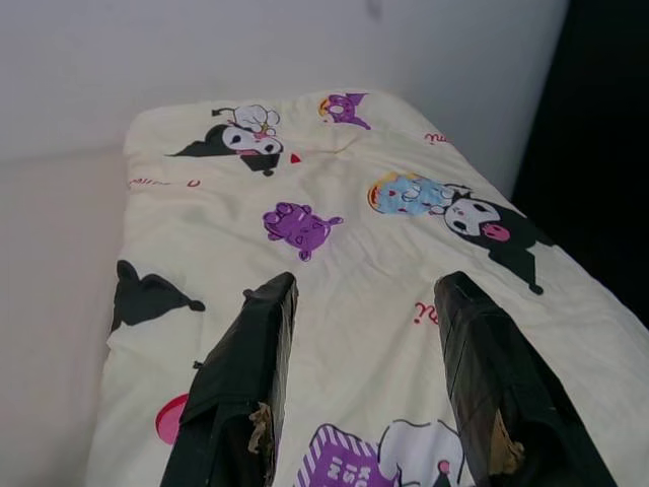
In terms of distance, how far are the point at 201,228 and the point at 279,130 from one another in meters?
0.318

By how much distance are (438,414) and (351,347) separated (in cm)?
10.5

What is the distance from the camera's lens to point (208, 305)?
46.9 centimetres

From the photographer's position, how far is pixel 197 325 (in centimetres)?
44.8

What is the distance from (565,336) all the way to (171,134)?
2.345ft

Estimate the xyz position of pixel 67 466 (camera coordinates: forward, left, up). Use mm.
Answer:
(389, 242, -212)

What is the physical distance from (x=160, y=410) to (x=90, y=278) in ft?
0.904

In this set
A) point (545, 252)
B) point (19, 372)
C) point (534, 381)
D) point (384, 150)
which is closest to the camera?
point (534, 381)

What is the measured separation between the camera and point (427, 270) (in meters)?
0.532

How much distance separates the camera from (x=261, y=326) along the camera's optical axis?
0.254 feet

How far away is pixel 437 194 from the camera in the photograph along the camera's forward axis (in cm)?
66.5

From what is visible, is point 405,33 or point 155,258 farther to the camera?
point 405,33

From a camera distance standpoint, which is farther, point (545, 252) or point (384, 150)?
point (384, 150)

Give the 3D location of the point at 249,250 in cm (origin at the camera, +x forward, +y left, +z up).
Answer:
(54.7, 9.9, -1.2)

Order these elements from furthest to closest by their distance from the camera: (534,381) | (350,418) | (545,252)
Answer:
1. (545,252)
2. (350,418)
3. (534,381)

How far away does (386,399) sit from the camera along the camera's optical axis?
0.385 meters

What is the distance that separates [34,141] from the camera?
2.846 feet

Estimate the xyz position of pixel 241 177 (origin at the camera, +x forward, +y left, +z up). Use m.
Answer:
(0.680, 0.136, 0.105)

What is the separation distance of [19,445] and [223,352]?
0.466 m

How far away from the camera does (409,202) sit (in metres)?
0.644

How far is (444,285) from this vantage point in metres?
0.103

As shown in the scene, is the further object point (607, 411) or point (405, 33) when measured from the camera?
point (405, 33)

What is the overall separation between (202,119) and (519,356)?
0.823 metres
